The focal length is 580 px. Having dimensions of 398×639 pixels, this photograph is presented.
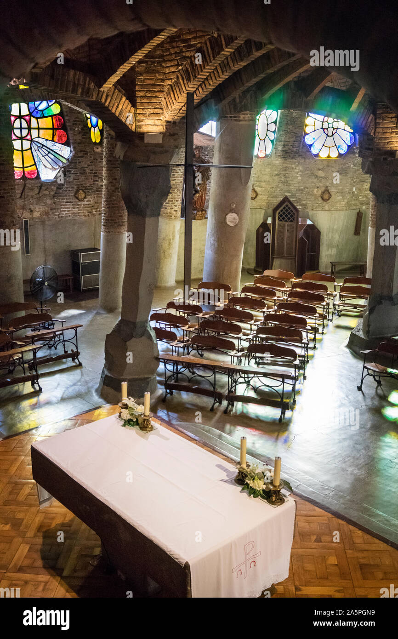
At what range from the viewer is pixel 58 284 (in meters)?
15.6

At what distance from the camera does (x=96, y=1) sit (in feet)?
12.4

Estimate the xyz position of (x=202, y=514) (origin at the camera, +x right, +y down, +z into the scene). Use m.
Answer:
(0.03, 1.57, 4.70)

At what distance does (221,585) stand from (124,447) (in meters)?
1.84

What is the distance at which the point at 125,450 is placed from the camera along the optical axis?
5715 mm

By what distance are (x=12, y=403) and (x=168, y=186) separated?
4.41 m

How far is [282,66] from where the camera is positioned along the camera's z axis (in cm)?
1140

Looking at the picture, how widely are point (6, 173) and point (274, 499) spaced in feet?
31.5

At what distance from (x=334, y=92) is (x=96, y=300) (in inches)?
325

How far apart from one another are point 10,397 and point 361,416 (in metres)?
5.88

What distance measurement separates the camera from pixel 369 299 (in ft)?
40.6

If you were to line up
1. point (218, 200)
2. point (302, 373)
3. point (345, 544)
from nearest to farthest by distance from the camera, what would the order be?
point (345, 544), point (302, 373), point (218, 200)

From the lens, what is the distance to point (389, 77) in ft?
7.61

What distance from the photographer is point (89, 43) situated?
866cm

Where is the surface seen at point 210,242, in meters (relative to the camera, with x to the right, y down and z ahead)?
(0.28, -1.91, 14.36)

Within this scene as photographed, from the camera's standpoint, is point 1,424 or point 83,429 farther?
point 1,424

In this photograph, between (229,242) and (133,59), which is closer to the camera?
(133,59)

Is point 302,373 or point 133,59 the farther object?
point 302,373

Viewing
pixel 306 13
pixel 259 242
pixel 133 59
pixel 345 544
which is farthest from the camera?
pixel 259 242

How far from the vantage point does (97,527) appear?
5.01 meters

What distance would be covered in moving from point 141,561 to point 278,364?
6.72 m

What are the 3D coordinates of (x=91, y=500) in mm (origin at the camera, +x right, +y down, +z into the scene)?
(-933, 1569, 5031)

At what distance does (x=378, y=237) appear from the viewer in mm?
11867
